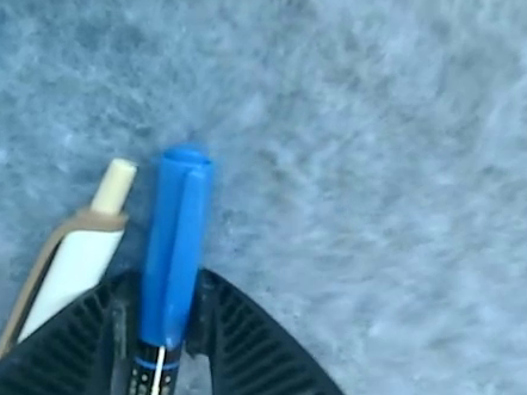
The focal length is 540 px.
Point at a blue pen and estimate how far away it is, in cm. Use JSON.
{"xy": [184, 187], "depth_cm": 10.2}
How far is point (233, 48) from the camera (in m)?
0.107
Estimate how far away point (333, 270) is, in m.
0.118
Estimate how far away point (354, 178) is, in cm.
11.4
